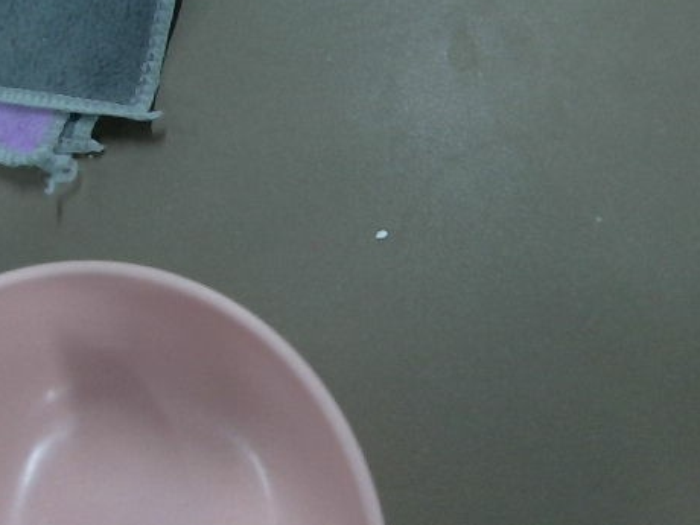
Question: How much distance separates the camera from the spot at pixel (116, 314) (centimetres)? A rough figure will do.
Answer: about 18 centimetres

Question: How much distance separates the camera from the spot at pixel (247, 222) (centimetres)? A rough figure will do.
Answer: about 22 centimetres

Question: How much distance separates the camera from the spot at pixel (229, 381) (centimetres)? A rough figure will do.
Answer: about 19 centimetres

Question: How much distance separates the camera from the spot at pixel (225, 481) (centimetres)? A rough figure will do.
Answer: about 19 centimetres

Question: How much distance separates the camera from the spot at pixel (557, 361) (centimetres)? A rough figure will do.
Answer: about 20 centimetres

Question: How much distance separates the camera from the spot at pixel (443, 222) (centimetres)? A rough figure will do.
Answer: about 21 centimetres

